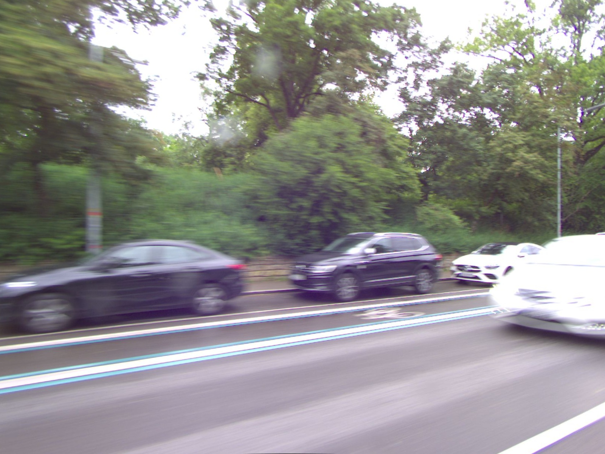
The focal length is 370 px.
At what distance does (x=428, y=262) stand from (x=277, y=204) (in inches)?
216

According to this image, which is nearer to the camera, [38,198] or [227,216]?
[38,198]

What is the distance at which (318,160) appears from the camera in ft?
40.4

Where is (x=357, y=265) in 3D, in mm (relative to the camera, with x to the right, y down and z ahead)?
(1372, 920, 9287)

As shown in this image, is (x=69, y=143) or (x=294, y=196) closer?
(x=69, y=143)

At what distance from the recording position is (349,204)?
13.8 meters

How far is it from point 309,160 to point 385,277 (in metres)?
4.44

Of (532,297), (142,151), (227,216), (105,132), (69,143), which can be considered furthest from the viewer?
(227,216)

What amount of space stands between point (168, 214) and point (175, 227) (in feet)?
1.83

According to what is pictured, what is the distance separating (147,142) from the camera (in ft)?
30.0

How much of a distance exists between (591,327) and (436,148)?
14.7 m

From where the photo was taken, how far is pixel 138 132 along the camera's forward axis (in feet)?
32.5

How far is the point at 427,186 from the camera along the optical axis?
68.8 feet

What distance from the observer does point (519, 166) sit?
58.2ft

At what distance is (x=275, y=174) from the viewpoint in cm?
1248

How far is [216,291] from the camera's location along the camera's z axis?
7.41 metres

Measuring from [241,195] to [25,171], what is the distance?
23.7 ft

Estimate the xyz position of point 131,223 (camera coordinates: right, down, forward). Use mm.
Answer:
(-4820, -85, 10329)

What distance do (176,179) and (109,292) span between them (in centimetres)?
883

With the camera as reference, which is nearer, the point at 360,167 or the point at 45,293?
the point at 45,293

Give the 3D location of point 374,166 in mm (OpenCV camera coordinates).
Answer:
(2422, -1945, 12578)

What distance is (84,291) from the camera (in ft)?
20.0

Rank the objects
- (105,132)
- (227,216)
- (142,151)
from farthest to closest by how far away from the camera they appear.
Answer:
(227,216) → (105,132) → (142,151)
